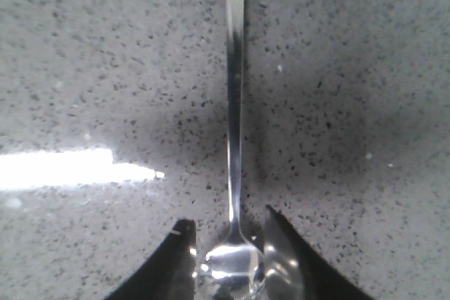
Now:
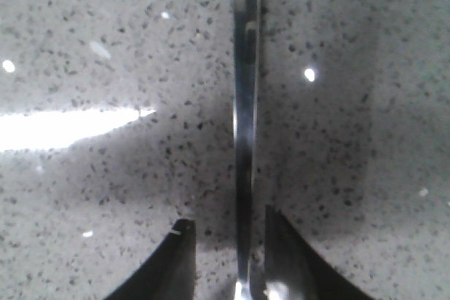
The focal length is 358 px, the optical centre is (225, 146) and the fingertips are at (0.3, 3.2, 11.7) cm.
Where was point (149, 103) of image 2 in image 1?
[167, 87]
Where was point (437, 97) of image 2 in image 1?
[371, 83]
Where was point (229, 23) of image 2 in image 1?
[223, 32]
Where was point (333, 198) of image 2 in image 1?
[301, 160]
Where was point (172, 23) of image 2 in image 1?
[185, 32]
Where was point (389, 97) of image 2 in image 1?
[336, 83]
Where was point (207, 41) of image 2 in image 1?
[209, 44]
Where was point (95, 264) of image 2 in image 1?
[123, 212]
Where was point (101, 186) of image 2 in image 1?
[131, 149]
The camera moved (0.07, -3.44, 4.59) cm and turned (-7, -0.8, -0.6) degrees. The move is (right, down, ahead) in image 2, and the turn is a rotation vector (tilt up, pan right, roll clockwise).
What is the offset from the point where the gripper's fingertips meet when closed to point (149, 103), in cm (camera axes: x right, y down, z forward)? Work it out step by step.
Match in image 1: (167, 87)
Lens distortion: small
Without the rotation = (167, 87) rotated by (7, 0.8, 0.6) degrees = (171, 40)
Parallax in y = 40 - 103 = -63 px
Pixels from centre = 40 - 146 = -106 px
Depth = (focal length * move down - pixels from centre * move ahead) / parallax = (358 * (-3.44) - (-106) * 4.59) / (-63) = (-1231.52 - (-486.54)) / (-63) = -744.98 / (-63) = 11.8 cm
Right of the camera = (x - centre x) * depth / focal length = (149 - 225) * 11.8 / 358 = -2.5 cm
Down from the camera = (y - centre y) * depth / focal length = (103 - 146) * 11.8 / 358 = -1.4 cm
From the fingertips = (right, down, depth) - fingertips = (-2.5, -1.4, 11.8) - (0.3, 3.2, 11.7) = (-2.8, -4.6, 0.1) cm
Between the fingers? no
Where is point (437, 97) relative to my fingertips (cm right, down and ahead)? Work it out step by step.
Match in image 1: (371, 83)
Lens distortion: small
Without the rotation = (371, 83) rotated by (7, 0.8, 0.6) degrees = (382, 38)
Parallax in y = 38 - 97 = -59 px
Pixels from centre = 38 - 146 = -108 px
Depth = (focal length * move down - pixels from centre * move ahead) / parallax = (358 * (-3.44) - (-108) * 4.59) / (-59) = (-1231.52 - (-495.72)) / (-59) = -735.8 / (-59) = 12.5 cm
Right of the camera = (x - centre x) * depth / focal length = (437 - 225) * 12.5 / 358 = 7.4 cm
Down from the camera = (y - centre y) * depth / focal length = (97 - 146) * 12.5 / 358 = -1.7 cm
From the fingertips = (right, down, depth) - fingertips = (7.4, -1.7, 12.5) - (0.3, 3.2, 11.7) = (7.1, -4.9, 0.8) cm
Between the fingers? no
